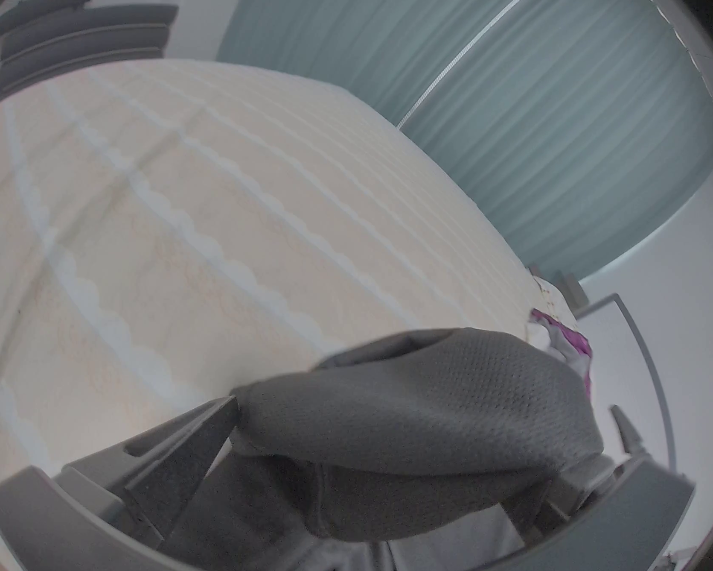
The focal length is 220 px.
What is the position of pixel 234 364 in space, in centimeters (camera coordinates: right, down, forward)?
(-6.5, 4.2, 10.4)

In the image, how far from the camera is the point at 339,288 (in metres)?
0.177

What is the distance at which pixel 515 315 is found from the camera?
1.529 feet

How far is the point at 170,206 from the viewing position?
121 mm

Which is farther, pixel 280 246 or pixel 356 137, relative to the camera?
pixel 356 137

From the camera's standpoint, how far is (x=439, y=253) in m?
0.341

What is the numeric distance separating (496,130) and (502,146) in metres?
0.097

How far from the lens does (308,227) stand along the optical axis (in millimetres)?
192

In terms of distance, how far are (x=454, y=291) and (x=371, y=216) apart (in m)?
0.155

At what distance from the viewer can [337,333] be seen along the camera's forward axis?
0.154 m

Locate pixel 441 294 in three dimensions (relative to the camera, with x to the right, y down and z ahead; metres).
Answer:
(0.109, 0.010, 0.275)

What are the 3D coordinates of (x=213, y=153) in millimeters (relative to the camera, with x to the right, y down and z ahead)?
(-135, -129, 169)

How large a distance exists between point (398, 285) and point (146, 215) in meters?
0.223

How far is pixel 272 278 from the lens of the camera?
14.4 centimetres

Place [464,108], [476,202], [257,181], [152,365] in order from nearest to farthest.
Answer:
[152,365], [257,181], [464,108], [476,202]

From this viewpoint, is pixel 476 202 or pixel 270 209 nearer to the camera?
pixel 270 209

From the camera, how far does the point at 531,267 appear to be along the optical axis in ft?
4.569

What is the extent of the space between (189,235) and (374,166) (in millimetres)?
352

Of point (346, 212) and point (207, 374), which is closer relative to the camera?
point (207, 374)

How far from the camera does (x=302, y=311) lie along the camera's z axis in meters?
0.146

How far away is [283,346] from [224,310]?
1.61 inches

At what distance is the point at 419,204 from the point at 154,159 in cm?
40.9

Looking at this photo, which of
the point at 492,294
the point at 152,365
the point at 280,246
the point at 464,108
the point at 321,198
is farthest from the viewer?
the point at 464,108
